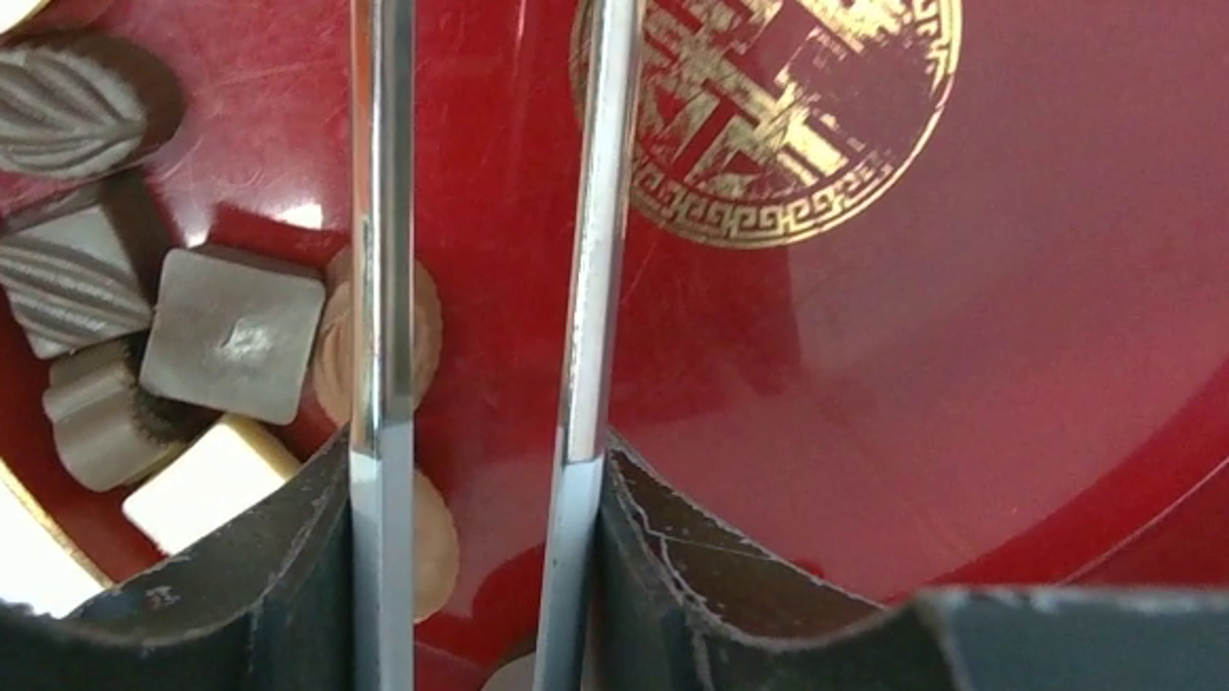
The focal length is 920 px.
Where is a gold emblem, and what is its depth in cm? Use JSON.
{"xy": [803, 15], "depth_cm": 15.9}
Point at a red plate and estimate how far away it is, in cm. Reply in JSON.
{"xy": [1001, 320], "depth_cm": 18.3}
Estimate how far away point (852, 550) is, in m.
0.199
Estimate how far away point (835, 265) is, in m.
0.176
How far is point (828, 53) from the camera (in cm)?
16.2
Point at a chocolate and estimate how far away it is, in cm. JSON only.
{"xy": [64, 104], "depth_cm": 14.5}
